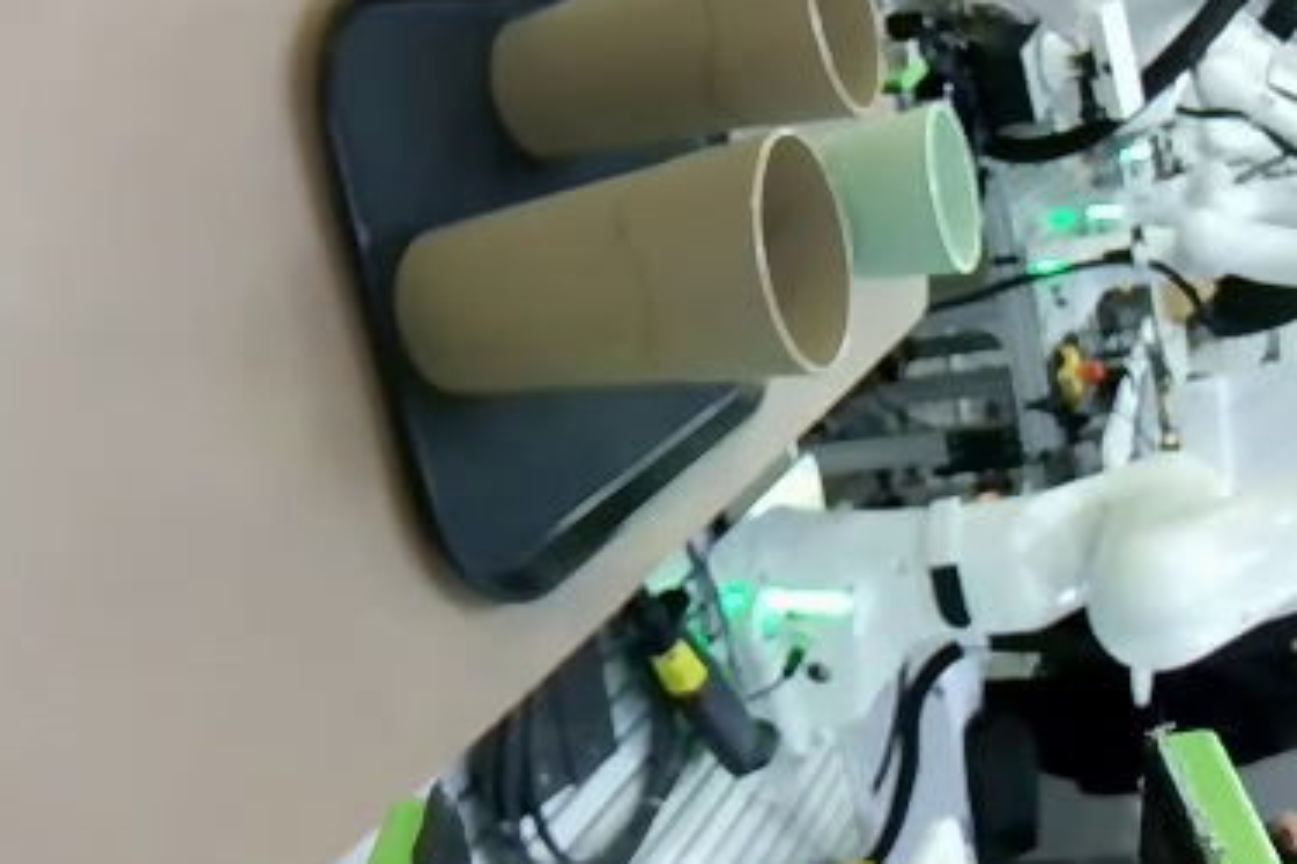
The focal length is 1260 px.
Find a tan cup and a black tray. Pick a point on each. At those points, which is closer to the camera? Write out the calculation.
Tan cup: pixel (754, 32), depth ≈ 48.2 cm
Black tray: pixel (528, 477), depth ≈ 53.7 cm
Comparison: 48.2 < 53.7
Closer: tan cup
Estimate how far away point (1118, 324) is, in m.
2.533
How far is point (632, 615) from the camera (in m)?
0.845
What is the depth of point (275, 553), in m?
0.400
